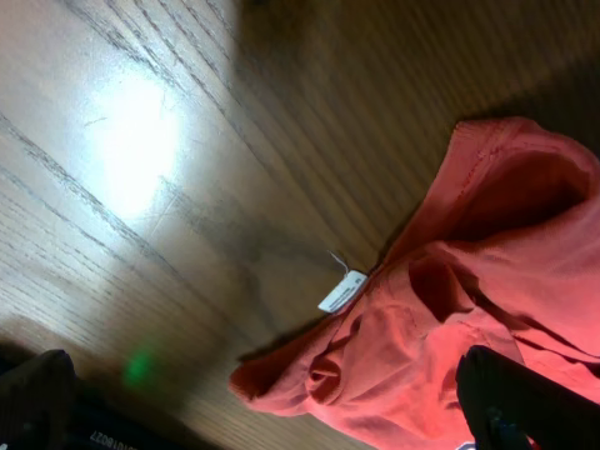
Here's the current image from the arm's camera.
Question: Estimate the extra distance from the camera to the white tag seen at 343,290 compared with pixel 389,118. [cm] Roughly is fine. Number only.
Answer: 5

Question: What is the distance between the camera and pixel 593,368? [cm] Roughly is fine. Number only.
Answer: 23

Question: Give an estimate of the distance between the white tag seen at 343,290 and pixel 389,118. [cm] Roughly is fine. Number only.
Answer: 9

